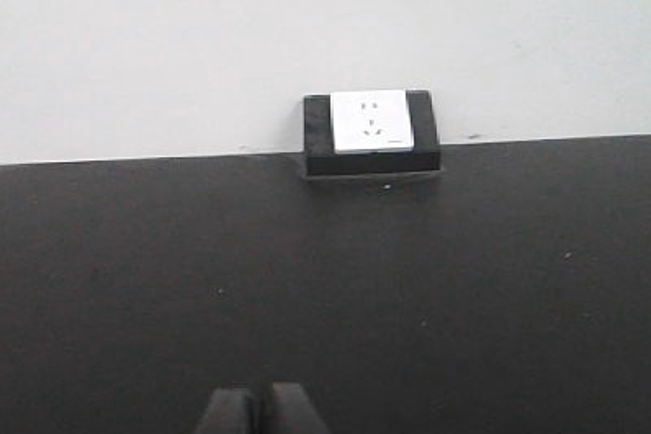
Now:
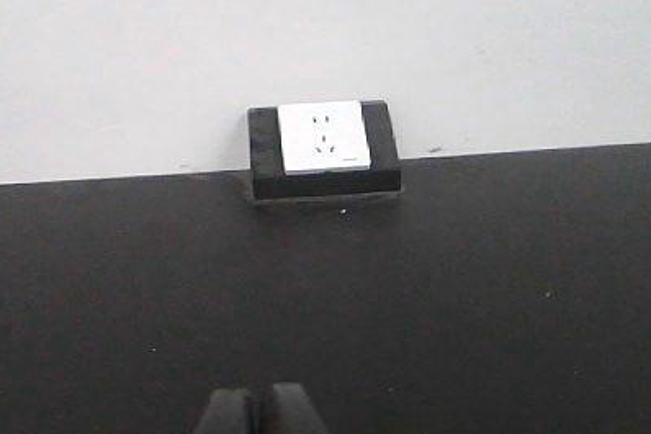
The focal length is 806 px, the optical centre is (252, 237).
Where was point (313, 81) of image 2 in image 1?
[362, 71]
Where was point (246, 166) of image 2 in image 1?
[299, 147]
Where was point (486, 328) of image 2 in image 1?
[509, 282]
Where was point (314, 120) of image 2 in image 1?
[363, 106]
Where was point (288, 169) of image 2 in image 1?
[338, 149]
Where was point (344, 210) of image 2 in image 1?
[388, 186]
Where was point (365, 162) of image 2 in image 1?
[408, 144]
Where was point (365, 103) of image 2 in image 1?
[410, 92]
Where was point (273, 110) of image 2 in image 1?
[326, 97]
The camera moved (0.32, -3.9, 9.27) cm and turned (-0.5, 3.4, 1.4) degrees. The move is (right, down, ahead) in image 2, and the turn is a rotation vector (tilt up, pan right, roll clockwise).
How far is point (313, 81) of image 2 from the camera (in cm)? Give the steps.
Same point in image 1: (362, 71)
Lens distortion: small
Corrected for the turn = (362, 71) rotated by (0.5, -3.4, -1.4) degrees = (310, 63)
Parallax in y = 63 - 81 = -18 px
Pixels from centre = 63 - 237 = -174 px
Depth = (focal length · move down - pixels from centre · move ahead) / parallax = (806 · (-3.9) - (-174) · 9.27) / (-18) = (-3143.4 - (-1612.98)) / (-18) = -1530.42 / (-18) = 85.0 cm
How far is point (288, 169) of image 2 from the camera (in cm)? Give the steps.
Same point in image 1: (338, 149)
Lens distortion: small
Corrected for the turn = (338, 149) rotated by (0.5, -3.4, -1.4) degrees = (288, 141)
Parallax in y = 141 - 169 = -28 px
Pixels from centre = 141 - 237 = -96 px
Depth = (focal length · move down - pixels from centre · move ahead) / parallax = (806 · (-3.9) - (-96) · 9.27) / (-28) = (-3143.4 - (-889.92)) / (-28) = -2253.48 / (-28) = 80.5 cm
